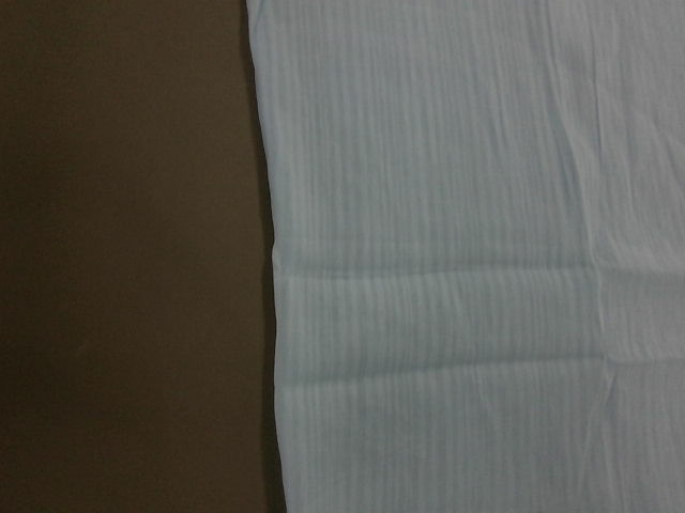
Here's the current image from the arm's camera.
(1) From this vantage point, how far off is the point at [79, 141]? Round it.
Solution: 8 inches.
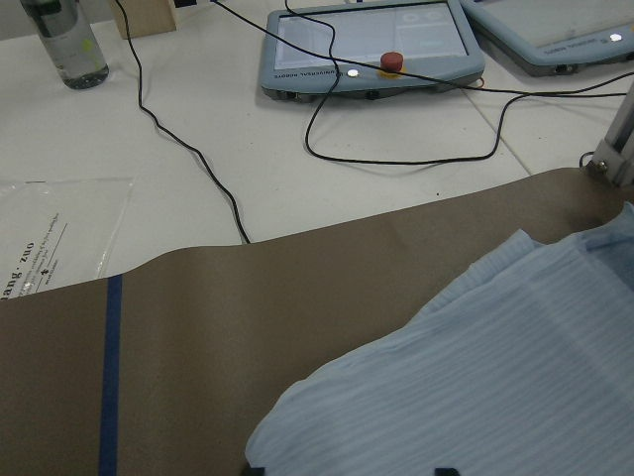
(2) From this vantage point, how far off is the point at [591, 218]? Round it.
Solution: 13 inches.
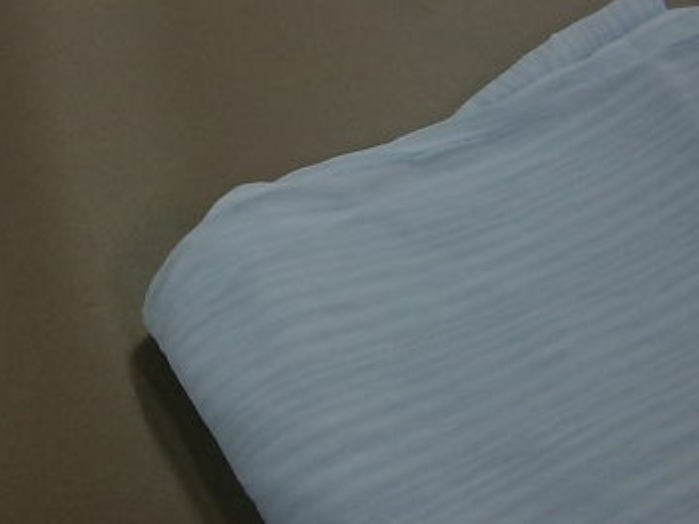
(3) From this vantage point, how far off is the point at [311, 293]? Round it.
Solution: 10 inches.
